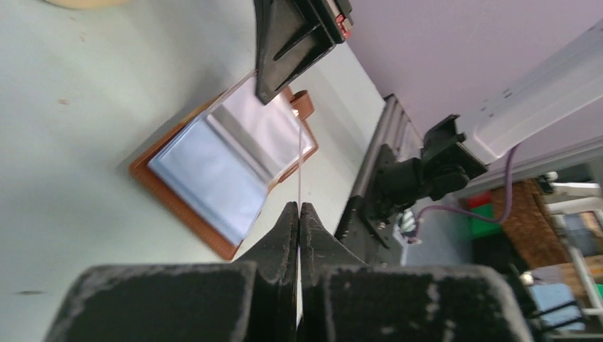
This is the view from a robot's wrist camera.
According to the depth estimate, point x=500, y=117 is 0.344 metres from the camera.
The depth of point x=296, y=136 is 0.301 metres.
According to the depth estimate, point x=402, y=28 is 0.634 metres from the camera.
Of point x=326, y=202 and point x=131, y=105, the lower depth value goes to point x=131, y=105.
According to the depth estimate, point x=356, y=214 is 0.403 metres from the camera.
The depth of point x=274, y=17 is 0.243 metres.
